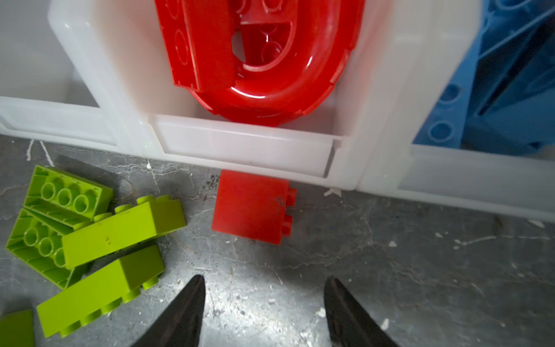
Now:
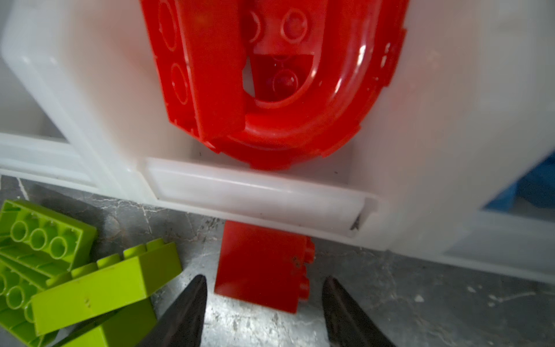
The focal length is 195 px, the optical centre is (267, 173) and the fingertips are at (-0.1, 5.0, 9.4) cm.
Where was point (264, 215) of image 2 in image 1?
[254, 162]
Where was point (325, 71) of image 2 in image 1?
[301, 36]
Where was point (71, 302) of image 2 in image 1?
[94, 240]
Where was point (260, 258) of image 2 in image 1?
[250, 200]
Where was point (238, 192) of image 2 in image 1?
[230, 140]
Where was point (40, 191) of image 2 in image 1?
[64, 160]
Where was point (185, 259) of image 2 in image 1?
[188, 215]
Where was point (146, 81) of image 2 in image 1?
[157, 54]
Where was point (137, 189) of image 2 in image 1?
[148, 142]
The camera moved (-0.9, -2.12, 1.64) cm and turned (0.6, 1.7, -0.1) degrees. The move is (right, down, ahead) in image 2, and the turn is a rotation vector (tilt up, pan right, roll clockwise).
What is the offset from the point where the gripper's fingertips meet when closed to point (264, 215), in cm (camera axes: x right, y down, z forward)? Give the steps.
Same point in image 1: (254, 162)
Lens distortion: small
Corrected for the turn = (254, 162) rotated by (-0.6, -1.7, 0.1) degrees = (248, 164)
Shift in y = 164 - 215 = -51 px
Pixels from centre = 164 - 173 = -9 px
Depth = (focal length * move down - pixels from centre * move ahead) / shift = (195 * (-2.12) - (-9) * 1.64) / (-51) = (-413.4 - (-14.76)) / (-51) = -398.64 / (-51) = 7.8 cm
Right of the camera = (x - centre x) * depth / focal length = (264 - 267) * 7.8 / 195 = -0.1 cm
Down from the camera = (y - centre y) * depth / focal length = (215 - 173) * 7.8 / 195 = 1.7 cm
From the fingertips = (right, down, depth) - fingertips = (-0.1, 1.7, 7.8) - (-0.1, 5.0, 9.4) = (0.0, -3.3, -1.6) cm
Between the fingers? no
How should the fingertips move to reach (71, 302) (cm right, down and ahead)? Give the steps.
Same point in image 1: (94, 240)
Lens distortion: small
Corrected for the turn = (94, 240) rotated by (-0.6, -1.7, 0.1) degrees = (83, 244)
Shift in y = 244 - 302 = -58 px
Pixels from centre = 244 - 173 = 71 px
Depth = (focal length * move down - pixels from centre * move ahead) / shift = (195 * (-2.12) - 71 * 1.64) / (-58) = (-413.4 - 116.44) / (-58) = -529.84 / (-58) = 9.1 cm
Right of the camera: about -9.2 cm
Down from the camera: about 5.7 cm
From the fingertips = (right, down, depth) - fingertips = (-9.2, 5.7, 9.1) - (-0.1, 5.0, 9.4) = (-9.1, 0.7, -0.3) cm
Between the fingers? no
